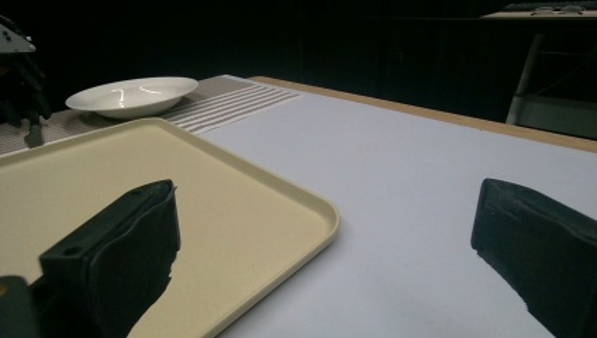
- So how far away from us is the spot at (x=383, y=68) in this picture? Measure in inches.
- I'd say 54.6 in.
- Let me know the depth of the spot at (x=192, y=289). Measure in inches.
- 7.9 in, roughly.
- depth of the spot at (x=371, y=41)
Measure in inches.
- Estimated at 52.8 in.
- quick check: the spot at (x=573, y=320) or the spot at (x=349, y=248) closer to cam?
- The spot at (x=573, y=320) is closer to the camera.
- What distance is there between the spot at (x=371, y=41) and the spot at (x=507, y=204)? Measure in inches.
- It comes to 55.5 in.
